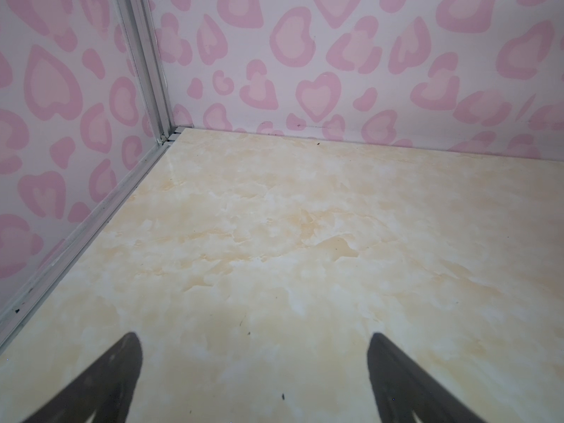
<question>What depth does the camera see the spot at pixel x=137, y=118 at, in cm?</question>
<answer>Estimated at 39 centimetres.</answer>
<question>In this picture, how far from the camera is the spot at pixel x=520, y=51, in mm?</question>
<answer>Close to 367 millimetres.</answer>
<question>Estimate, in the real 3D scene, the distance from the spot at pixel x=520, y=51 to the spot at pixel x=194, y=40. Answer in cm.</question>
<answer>Roughly 47 centimetres.</answer>
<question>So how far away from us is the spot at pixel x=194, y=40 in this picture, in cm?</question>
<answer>About 37 centimetres from the camera.</answer>
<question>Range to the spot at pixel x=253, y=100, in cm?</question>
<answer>About 43 centimetres.</answer>
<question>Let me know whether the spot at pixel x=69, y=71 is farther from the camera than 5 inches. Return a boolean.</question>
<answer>true</answer>
